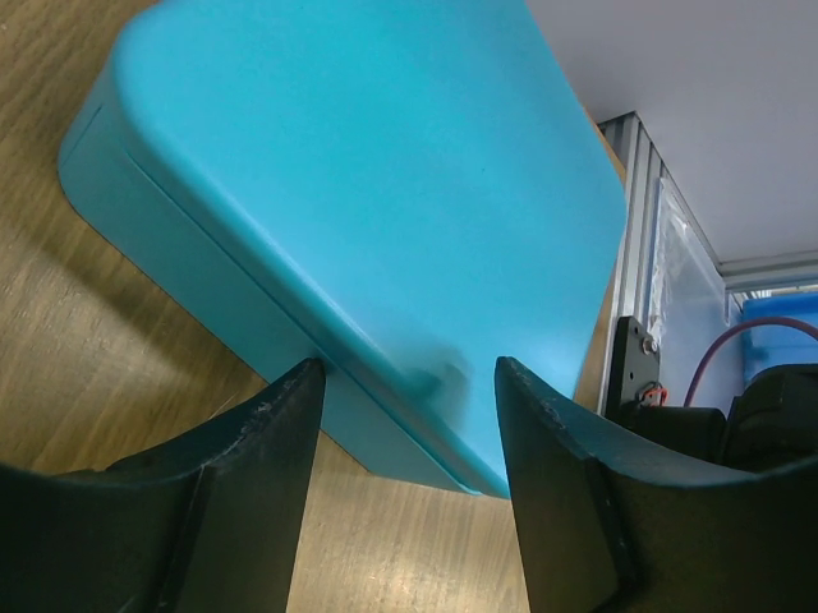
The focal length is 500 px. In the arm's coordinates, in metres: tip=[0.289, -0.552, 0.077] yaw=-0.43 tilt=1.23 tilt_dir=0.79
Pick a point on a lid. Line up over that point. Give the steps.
Lid: at (396, 160)
Where the gripper would land: (407, 369)
Error right in the picture ≈ -0.009 m
Error up in the picture ≈ 0.063 m
Picture right, in the arm's axes = (cos(yaw), sin(yaw)) = (cos(-0.43), sin(-0.43)) = (0.909, -0.417)
Picture up, in the arm's axes = (-sin(yaw), cos(yaw)) = (0.417, 0.909)
Move = error right × picture right + error up × picture up = -0.009 × (0.909, -0.417) + 0.063 × (0.417, 0.909) = (0.018, 0.061) m
Target = tip + move = (0.289, -0.552) + (0.018, 0.061) = (0.307, -0.491) m
Distance to move = √(0.018² + 0.061²) = 0.064 m
Lined up to begin with (within 0.02 m)? 0.064 ≥ 0.02, so no
